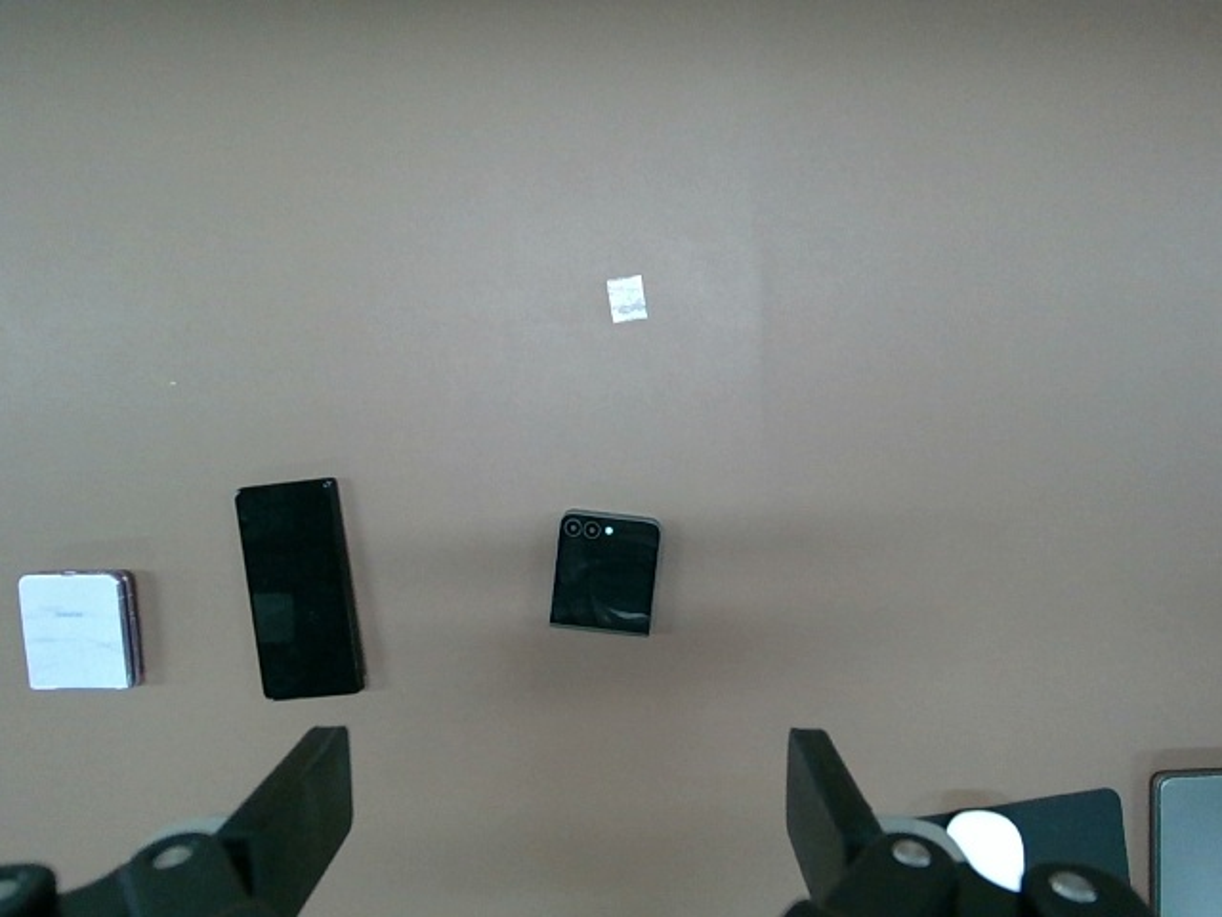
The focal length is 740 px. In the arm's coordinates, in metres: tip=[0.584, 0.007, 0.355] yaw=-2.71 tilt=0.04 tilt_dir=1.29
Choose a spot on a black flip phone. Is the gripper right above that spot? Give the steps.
Black flip phone: at (291, 524)
Going straight down, the gripper lands at: (617, 492)
Gap right in the picture ≈ -0.235 m
Gap up in the picture ≈ -0.018 m
Picture right, in the arm's axes = (cos(yaw), sin(yaw)) = (cos(-2.71), sin(-2.71)) = (-0.908, -0.418)
Picture up, in the arm's axes = (-sin(yaw), cos(yaw)) = (0.418, -0.908)
Move = gap right * picture right + gap up * picture up = -0.235 * (-0.908, -0.418) + (-0.018) * (0.418, -0.908) = (0.206, 0.115) m
Goal = tip + move = (0.584, 0.007) + (0.206, 0.115) = (0.790, 0.122) m
Length of the move = sqrt(0.206^2 + 0.115^2) = 0.236 m
Lined up (within 0.02 m)? 0.236 >= 0.02, so no
